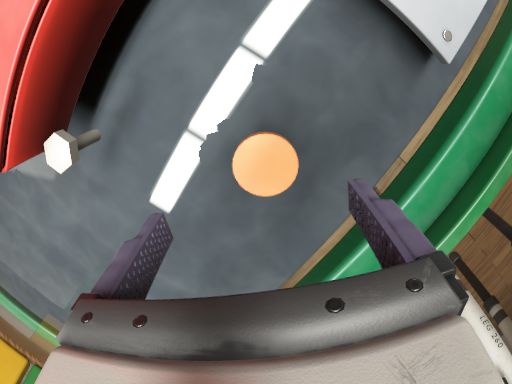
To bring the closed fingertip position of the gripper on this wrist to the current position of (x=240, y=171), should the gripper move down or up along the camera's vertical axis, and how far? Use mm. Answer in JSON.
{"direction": "up", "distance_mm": 28}

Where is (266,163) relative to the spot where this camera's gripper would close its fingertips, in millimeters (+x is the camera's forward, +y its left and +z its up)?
(51, -9, 34)

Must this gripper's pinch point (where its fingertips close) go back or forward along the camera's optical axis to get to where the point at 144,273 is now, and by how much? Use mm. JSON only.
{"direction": "back", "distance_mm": 35}

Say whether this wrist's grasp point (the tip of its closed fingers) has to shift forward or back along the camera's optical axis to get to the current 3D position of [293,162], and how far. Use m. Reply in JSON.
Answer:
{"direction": "forward", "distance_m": 0.050}

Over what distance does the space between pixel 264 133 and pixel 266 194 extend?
1.99 inches

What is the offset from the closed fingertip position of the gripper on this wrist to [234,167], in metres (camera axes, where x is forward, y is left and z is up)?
(0.052, 0.016, 0.031)

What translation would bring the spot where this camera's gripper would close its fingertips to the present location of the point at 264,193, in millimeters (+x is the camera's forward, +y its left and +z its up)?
(61, -7, 10)

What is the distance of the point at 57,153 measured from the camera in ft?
0.49

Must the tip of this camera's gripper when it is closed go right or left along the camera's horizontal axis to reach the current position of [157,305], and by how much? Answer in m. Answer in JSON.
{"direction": "left", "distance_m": 0.027}

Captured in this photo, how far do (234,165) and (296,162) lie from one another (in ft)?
0.16

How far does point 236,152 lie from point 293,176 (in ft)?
0.16

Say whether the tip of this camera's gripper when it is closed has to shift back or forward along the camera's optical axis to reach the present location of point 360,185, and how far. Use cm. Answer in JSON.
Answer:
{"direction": "back", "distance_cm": 2.0}

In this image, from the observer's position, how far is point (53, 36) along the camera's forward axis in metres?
0.11

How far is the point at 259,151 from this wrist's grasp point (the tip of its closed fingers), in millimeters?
63

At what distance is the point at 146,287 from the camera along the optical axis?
0.12 metres

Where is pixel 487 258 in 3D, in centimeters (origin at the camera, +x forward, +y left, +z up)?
(131.0, -166.6, -47.9)

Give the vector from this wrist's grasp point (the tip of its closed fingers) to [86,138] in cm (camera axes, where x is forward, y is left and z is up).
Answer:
(2.9, 14.0, 5.6)

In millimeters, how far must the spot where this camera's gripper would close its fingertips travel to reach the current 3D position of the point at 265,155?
63

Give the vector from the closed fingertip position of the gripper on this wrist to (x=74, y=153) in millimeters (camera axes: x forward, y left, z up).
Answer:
(5, 132, 40)

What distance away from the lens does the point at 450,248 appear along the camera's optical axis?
242 millimetres
